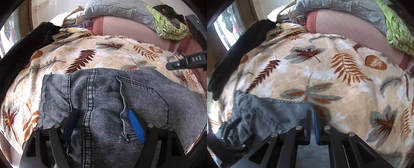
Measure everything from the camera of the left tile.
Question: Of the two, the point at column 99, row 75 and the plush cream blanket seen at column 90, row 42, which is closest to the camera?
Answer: That would be the point at column 99, row 75.

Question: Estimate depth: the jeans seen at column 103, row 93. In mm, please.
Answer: Roughly 116 mm from the viewpoint.

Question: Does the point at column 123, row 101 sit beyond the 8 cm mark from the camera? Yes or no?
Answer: Yes

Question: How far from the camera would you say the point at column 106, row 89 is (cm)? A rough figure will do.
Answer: I'd estimate 12 cm.

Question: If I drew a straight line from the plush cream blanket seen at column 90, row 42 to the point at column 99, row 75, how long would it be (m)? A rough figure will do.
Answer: The distance is about 0.31 m.

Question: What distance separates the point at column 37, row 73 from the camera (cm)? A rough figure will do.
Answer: I'd estimate 19 cm.

